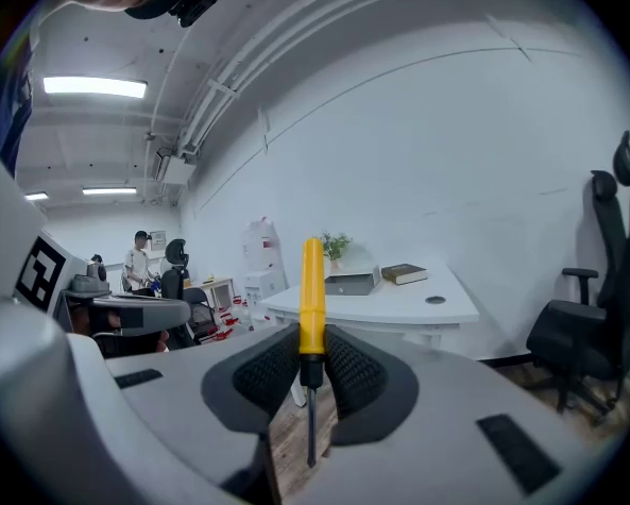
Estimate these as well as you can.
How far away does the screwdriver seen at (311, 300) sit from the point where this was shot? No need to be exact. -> Roughly 0.11 m.
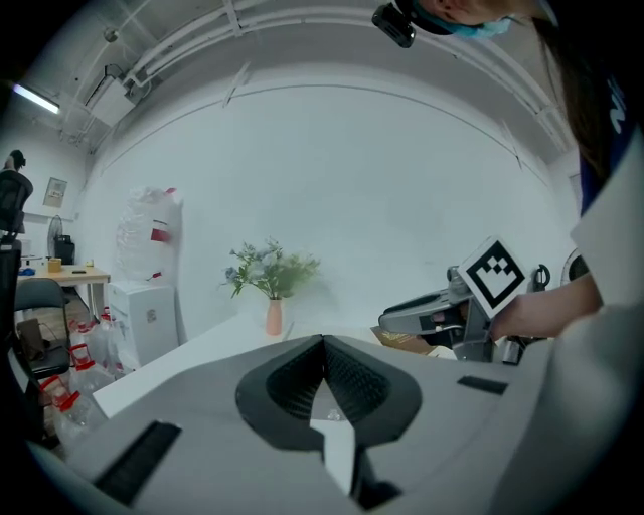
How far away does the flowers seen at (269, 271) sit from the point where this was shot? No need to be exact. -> Roughly 0.43 m.
